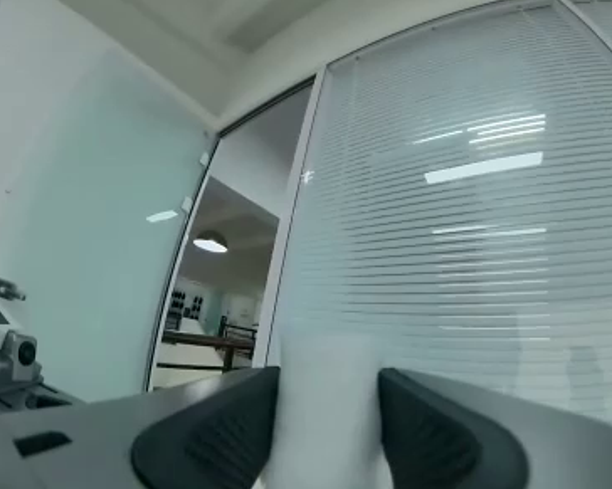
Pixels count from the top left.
Find the real distance, not the image one, between the spot at pixel x=194, y=158 and the spot at pixel x=406, y=308. (Unit: centimetres) Round it. Write numbers in words.
One hundred seventy-three centimetres.
Where along the depth axis is the spot at pixel x=217, y=69, counting from the camera (centimetres)? Round it. Write numbers in words.
One hundred eighty-nine centimetres.
I need to know: is the spot at pixel x=406, y=308 nearer the camera than the spot at pixel x=286, y=98 is?
Yes.
Figure out the depth difference between the spot at pixel x=194, y=158 and the closer spot at pixel x=333, y=427
(Unit: centimetres) Round it. Write numbers in words.
One hundred sixty-one centimetres.
nearer the camera? the spot at pixel x=532, y=333 or the spot at pixel x=390, y=116
The spot at pixel x=532, y=333.
